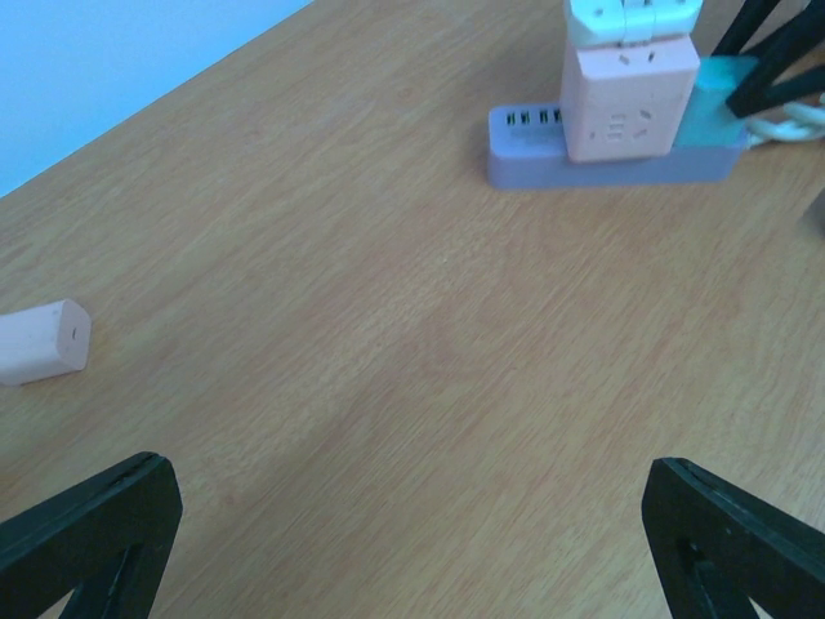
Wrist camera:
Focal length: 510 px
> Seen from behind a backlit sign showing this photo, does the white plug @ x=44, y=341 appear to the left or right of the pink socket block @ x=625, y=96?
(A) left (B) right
(B) right
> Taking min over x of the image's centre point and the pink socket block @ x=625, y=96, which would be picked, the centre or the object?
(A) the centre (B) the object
(A) the centre
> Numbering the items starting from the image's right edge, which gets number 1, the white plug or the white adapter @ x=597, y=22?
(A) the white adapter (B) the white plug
(A) the white adapter
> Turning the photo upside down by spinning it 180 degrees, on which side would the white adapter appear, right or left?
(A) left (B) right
(A) left
